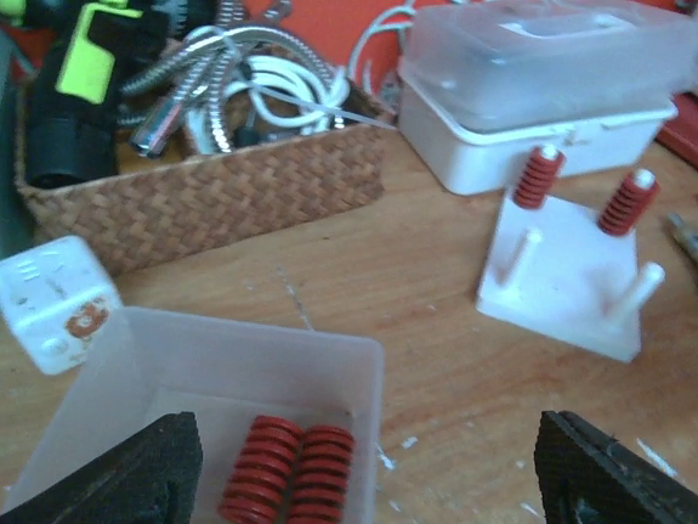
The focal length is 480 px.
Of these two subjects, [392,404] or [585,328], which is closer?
[392,404]

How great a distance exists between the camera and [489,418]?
0.991 ft

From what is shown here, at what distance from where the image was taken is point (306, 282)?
0.372m

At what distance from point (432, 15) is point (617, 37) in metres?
0.165

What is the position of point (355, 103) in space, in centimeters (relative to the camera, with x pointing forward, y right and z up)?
(39.8, 0.5, 13.2)

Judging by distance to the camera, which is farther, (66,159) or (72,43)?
(72,43)

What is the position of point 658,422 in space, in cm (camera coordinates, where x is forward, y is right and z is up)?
(30.7, 20.8, -10.8)

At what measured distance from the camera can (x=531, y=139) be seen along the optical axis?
427mm

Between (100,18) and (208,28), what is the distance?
2.95 inches

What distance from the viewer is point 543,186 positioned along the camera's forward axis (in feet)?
1.361

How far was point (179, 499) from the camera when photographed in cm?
8.3

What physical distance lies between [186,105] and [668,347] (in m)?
0.405

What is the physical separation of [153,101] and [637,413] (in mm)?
418

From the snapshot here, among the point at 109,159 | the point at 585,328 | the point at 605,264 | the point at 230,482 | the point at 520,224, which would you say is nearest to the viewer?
the point at 230,482

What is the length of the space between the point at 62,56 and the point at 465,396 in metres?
0.351

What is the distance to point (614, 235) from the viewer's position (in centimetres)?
41.5

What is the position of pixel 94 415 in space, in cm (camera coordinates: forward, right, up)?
(23.4, -12.6, -7.5)

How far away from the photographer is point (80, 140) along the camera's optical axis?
0.994ft

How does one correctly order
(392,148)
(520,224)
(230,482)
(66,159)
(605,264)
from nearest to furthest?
(230,482), (66,159), (605,264), (520,224), (392,148)

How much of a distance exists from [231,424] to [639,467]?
257 mm

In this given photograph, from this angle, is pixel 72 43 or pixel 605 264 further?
pixel 605 264

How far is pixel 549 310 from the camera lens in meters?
0.350

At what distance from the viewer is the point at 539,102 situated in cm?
40.5
